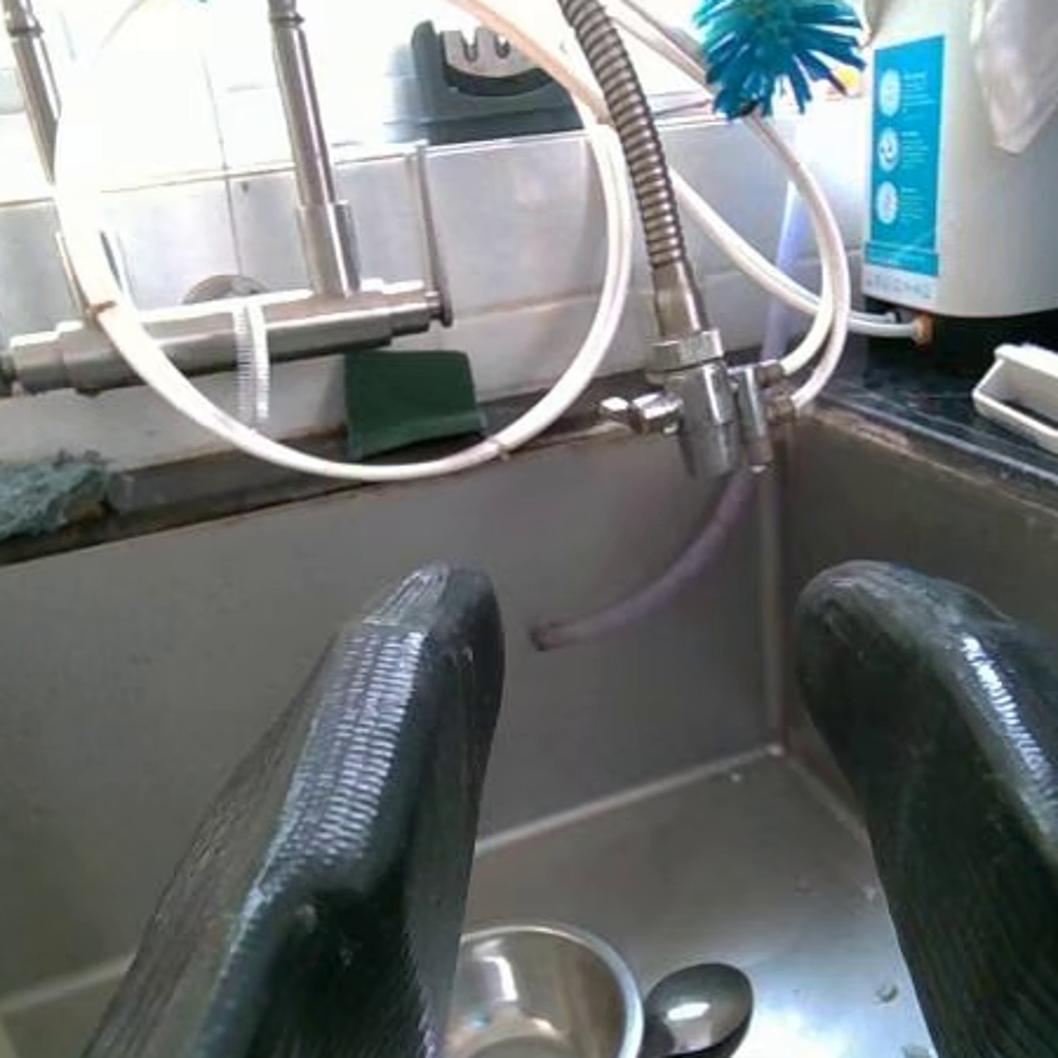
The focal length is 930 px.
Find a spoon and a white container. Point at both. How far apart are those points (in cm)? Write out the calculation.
Spoon: pixel (699, 1007), depth: about 39.8 cm
White container: pixel (981, 231), depth: about 40.6 cm
Gap across the image: about 35.9 cm
Depth gap = 40.6 - 39.8 = 0.8 cm
Straight-line distance = sqrt(gap across the image^2 + depth gap^2) = sqrt(35.9^2 + 0.8^2) = 35.9 cm
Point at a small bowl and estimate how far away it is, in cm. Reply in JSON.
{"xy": [544, 1021], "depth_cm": 38.7}
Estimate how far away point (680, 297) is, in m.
0.323
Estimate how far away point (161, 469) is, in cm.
42.4
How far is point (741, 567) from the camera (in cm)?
49.9
